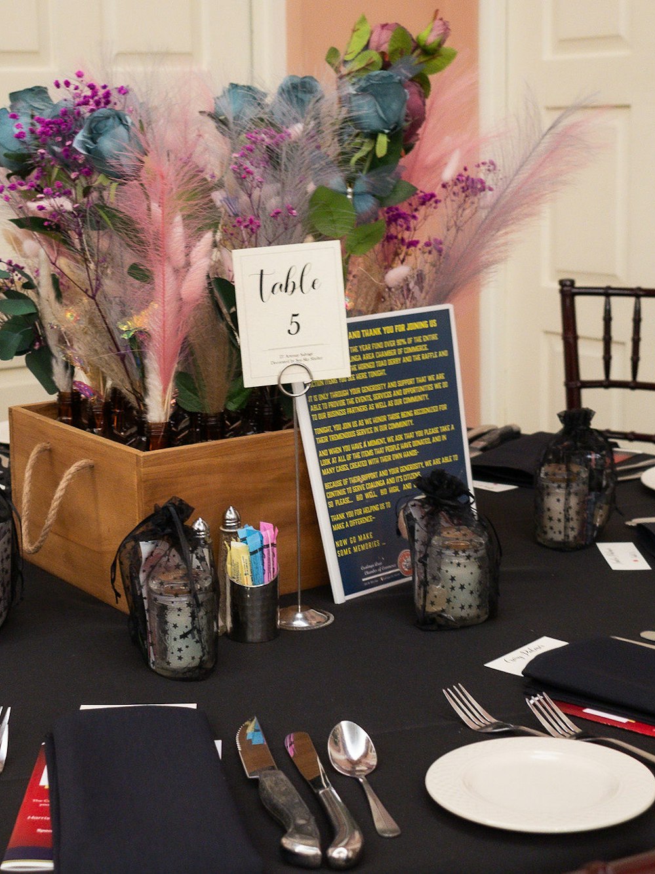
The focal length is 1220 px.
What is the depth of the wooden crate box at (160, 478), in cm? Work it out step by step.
Opposite edges: (14, 502), (310, 484)
Physical size across the view: about 33.3 cm
Size in pixels = sqrt((310 - 14)^2 + (502 - 484)^2) = 297 px
Distance = focal length * physical size / size in pixels = 1220 * 33.3 / 297 = 136.8 cm
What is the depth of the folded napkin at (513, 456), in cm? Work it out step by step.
Opposite edges: (473, 478), (555, 435)
Physical size across the view: about 13.6 cm
Size in pixels = sqrt((555 - 473)^2 + (478 - 435)^2) = 93 px
Distance = focal length * physical size / size in pixels = 1220 * 13.6 / 93 = 178.4 cm
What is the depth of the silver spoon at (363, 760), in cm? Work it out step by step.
Opposite edges: (332, 730), (400, 833)
Physical size across the view: about 10.1 cm
Size in pixels = sqrt((400 - 332)^2 + (833 - 730)^2) = 123 px
Distance = focal length * physical size / size in pixels = 1220 * 10.1 / 123 = 100.2 cm
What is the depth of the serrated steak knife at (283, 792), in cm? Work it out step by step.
Opposite edges: (245, 721), (313, 868)
Physical size across the view: about 12.1 cm
Size in pixels = sqrt((313 - 245)^2 + (868 - 721)^2) = 162 px
Distance = focal length * physical size / size in pixels = 1220 * 12.1 / 162 = 91.1 cm
